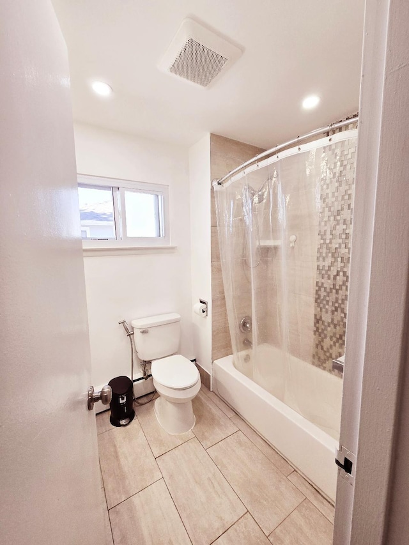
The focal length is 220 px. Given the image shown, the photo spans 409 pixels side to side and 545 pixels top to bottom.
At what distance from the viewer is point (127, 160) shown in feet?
6.05

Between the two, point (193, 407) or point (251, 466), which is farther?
point (193, 407)

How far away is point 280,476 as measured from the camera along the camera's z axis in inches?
51.9

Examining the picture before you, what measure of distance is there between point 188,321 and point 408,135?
84.3 inches

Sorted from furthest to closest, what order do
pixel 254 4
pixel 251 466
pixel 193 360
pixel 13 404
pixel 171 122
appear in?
pixel 193 360
pixel 171 122
pixel 251 466
pixel 254 4
pixel 13 404

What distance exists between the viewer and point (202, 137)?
192 centimetres

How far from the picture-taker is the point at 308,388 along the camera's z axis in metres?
1.62

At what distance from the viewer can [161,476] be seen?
1328 millimetres

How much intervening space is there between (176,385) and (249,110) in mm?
2031

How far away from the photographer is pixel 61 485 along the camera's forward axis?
0.45 metres

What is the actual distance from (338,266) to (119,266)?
5.59ft

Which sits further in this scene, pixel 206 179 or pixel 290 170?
pixel 206 179

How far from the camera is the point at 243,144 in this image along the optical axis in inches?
80.4

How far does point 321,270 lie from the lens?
155 cm

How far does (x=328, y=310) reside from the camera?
5.23 feet

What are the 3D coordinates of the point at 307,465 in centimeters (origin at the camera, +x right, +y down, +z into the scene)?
(61, 115, 129)

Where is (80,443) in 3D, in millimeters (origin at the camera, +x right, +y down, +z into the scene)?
(-352, 486, 619)

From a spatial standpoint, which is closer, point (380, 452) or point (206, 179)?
point (380, 452)

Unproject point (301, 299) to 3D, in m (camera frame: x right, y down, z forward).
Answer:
(0.70, 0.19, 1.58)

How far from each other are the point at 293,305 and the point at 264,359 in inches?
21.8

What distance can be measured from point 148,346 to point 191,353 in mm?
599

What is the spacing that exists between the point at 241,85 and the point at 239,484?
7.76ft

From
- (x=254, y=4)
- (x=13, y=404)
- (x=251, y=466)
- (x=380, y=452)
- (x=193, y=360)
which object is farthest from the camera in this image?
(x=193, y=360)
